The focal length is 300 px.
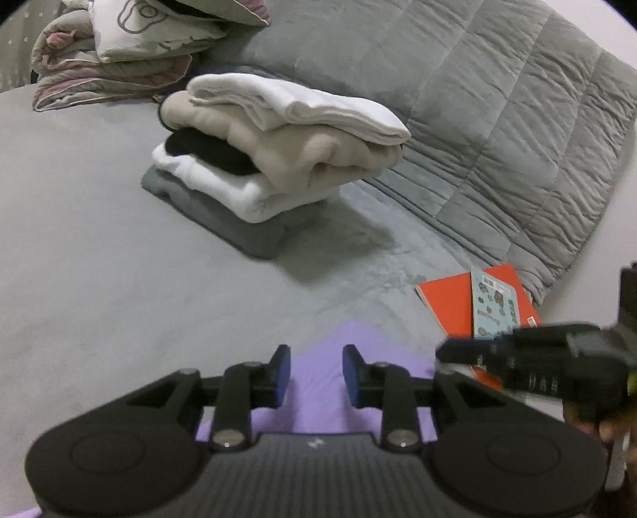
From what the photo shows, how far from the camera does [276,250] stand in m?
0.296

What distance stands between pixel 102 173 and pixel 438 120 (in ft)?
1.724

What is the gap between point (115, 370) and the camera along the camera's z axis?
15.0 centimetres

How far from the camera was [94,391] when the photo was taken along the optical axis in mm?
133

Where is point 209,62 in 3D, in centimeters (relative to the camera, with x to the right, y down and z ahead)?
(-29.9, -61.3, 63.5)

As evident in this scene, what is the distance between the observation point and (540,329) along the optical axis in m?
0.193

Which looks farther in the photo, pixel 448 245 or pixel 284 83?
pixel 448 245

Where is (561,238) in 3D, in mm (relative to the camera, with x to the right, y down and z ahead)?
(433, -72, 387)

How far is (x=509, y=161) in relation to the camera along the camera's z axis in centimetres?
39.5

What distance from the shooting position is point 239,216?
256mm

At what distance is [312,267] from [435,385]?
22.7 centimetres

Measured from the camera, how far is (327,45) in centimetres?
48.7

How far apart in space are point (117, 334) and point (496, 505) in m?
0.215

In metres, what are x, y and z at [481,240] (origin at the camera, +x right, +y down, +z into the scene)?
(0.280, -0.067, 0.445)

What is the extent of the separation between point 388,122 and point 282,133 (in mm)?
121

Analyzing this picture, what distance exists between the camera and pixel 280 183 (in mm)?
216

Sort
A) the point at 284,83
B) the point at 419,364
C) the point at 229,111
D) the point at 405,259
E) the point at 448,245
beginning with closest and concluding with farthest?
the point at 284,83
the point at 229,111
the point at 419,364
the point at 405,259
the point at 448,245

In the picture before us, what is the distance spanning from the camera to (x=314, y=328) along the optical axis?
0.800 ft

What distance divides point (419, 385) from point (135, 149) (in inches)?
19.01

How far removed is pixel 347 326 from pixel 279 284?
73 millimetres

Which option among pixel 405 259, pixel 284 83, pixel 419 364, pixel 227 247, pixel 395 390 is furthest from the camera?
pixel 405 259

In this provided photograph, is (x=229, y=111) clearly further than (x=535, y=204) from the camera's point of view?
No

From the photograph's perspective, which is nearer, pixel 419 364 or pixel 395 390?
pixel 395 390
